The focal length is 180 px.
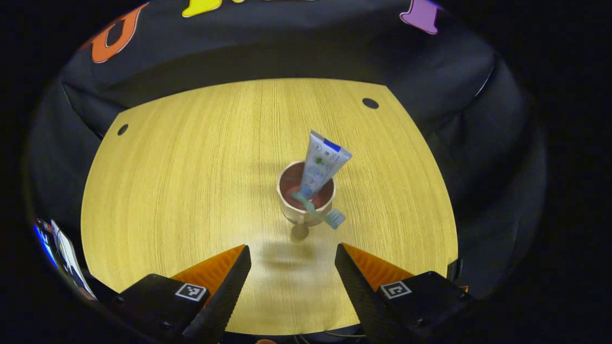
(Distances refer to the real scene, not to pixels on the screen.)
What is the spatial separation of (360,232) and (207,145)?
33.8 centimetres

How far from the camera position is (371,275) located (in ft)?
0.284

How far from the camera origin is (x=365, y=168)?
1.047 ft

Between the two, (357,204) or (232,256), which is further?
(357,204)

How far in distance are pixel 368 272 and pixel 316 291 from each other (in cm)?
18.8

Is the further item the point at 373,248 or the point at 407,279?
the point at 373,248

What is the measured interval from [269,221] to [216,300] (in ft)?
0.660

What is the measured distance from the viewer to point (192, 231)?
9.08 inches

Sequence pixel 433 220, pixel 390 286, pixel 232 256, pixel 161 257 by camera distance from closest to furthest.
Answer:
pixel 390 286 → pixel 232 256 → pixel 161 257 → pixel 433 220

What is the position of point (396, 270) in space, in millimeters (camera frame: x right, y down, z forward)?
(63, 74, 89)

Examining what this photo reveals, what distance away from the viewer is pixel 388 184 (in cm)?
31.1

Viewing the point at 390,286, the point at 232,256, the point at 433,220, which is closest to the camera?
the point at 390,286

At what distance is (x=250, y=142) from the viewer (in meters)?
0.316

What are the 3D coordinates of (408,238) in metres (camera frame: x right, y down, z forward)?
(0.197, 0.137, 0.266)

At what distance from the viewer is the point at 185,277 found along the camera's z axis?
0.071 metres

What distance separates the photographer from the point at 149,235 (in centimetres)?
20.7

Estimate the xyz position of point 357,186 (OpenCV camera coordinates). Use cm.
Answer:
(9.2, 2.9, 30.1)

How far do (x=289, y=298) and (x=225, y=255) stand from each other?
181 millimetres

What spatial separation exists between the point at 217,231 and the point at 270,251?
0.303 ft

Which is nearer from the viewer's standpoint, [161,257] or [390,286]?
[390,286]

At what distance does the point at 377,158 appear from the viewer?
333mm

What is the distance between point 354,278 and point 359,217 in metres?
0.192

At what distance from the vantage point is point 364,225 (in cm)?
27.2
